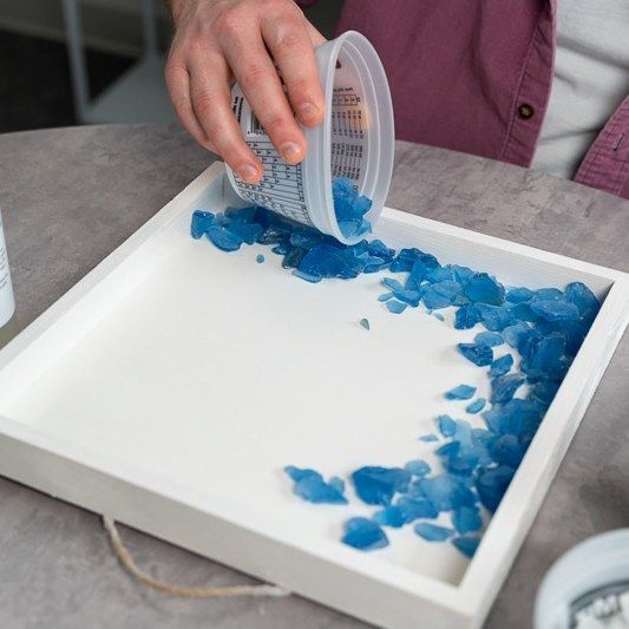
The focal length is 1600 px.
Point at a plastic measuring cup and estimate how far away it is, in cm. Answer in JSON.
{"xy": [328, 142], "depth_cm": 90.9}
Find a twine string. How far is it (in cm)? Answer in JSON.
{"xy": [178, 589], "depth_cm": 79.4}
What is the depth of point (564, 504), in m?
0.845
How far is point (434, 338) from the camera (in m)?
0.931
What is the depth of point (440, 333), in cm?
93.5
